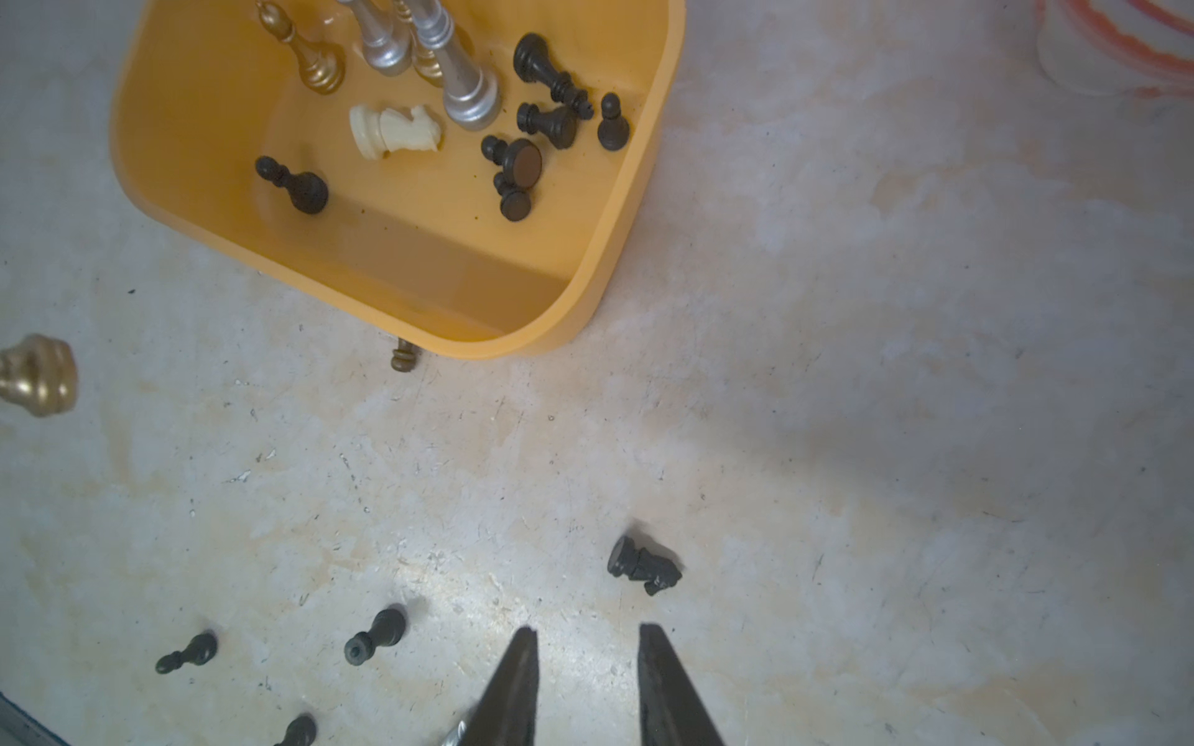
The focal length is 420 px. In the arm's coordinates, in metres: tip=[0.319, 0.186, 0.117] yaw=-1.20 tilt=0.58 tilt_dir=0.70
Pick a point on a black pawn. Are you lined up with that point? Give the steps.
Black pawn: at (304, 184)
Going straight down, the gripper lands at: (638, 525)
Error right in the image: about -0.179 m
Error up in the image: about 0.165 m
Image right, in the arm's axes = (cos(yaw), sin(yaw)) = (cos(-1.20), sin(-1.20)) = (0.362, -0.932)
Image up, in the arm's axes = (-sin(yaw), cos(yaw)) = (0.932, 0.362)
Move = error right * image right + error up * image up = -0.179 * (0.362, -0.932) + 0.165 * (0.932, 0.362) = (0.089, 0.227) m
Target = tip + move = (0.319, 0.186) + (0.089, 0.227) = (0.408, 0.413) m
Length of the move = sqrt(0.089^2 + 0.227^2) = 0.244 m
Lined up (within 0.02 m)? 0.244 >= 0.02, so no
